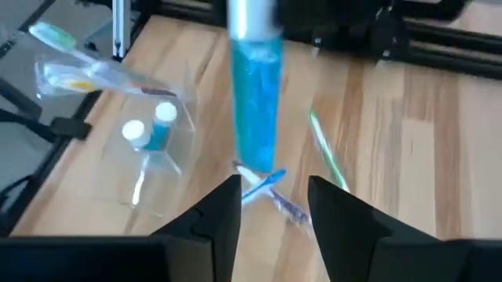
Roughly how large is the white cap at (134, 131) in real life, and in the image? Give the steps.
True span ~ 2.8 cm
Edge pixels: (127, 123), (146, 143)
Span in pixels = sqrt((146 - 127)**2 + (143 - 123)**2) = 28 px
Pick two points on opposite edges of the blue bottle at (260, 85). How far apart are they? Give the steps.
True span ~ 2.1 cm
Edge pixels: (233, 87), (280, 84)
Span in pixels = sqrt((280 - 233)**2 + (87 - 84)**2) = 47 px
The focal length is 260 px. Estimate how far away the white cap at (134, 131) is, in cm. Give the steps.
Depth = focal length * true span / span in pixels = 260 * 2.8 / 28 = 26.0 cm
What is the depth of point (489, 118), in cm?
36.6
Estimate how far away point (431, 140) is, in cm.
35.3
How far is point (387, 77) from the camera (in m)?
0.401
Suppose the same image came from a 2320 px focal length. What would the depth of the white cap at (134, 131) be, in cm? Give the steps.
Depth = focal length * true span / span in pixels = 2320 * 2.8 / 28 = 232.0 cm
